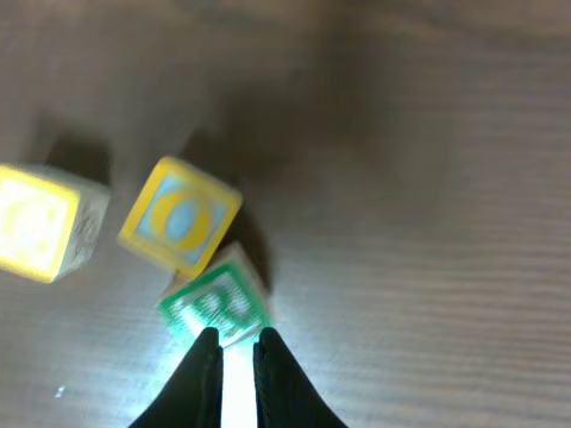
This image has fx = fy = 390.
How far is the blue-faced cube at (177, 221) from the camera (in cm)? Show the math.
Actual size ≈ 3.2 cm
Endpoints: (156, 260), (204, 174)
Size in the image = √((204 - 156)² + (260 - 174)²) = 98 px
Depth = focal length × actual size / size in the image = 390 × 3.2 / 98 = 12.7 cm
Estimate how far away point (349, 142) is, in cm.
15.0
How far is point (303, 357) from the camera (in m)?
0.160
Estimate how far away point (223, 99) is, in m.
0.150
